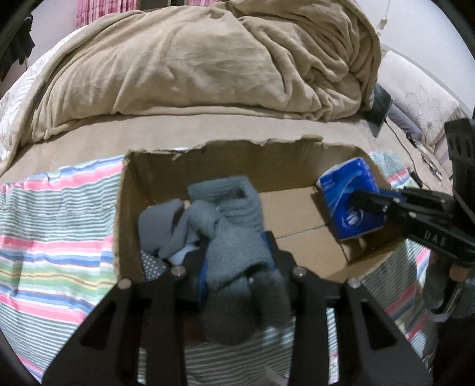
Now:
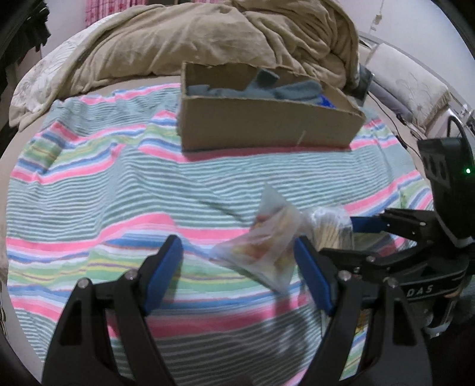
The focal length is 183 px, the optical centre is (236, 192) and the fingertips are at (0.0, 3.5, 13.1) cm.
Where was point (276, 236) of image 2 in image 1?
out of view
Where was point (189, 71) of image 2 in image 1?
[140, 166]
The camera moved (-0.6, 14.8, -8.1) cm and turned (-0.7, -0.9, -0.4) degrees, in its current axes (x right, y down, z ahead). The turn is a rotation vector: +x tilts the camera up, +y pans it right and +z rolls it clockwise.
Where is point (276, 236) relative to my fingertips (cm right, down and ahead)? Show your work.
Same point in image 1: out of view, so can't triangulate
Depth ≈ 13.0 cm
Right of the camera ≈ 3.0 cm
Down from the camera ≈ 3.3 cm
Offset = (right, down, depth) - fingertips = (3.0, 3.3, 13.0) - (0.0, 3.5, 13.1) = (3.0, -0.2, -0.1) cm
Between the fingers? maybe
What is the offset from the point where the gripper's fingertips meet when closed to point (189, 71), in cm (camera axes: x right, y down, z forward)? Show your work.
Same point in image 1: (140, 166)
Lens distortion: too large to triangulate
Depth ≈ 20.8 cm
Right of the camera ≈ -6.6 cm
Down from the camera ≈ -16.8 cm
Offset = (right, down, depth) - fingertips = (-6.6, -16.8, 20.8) - (0.0, 3.5, 13.1) = (-6.6, -20.3, 7.7) cm
Between the fingers? no
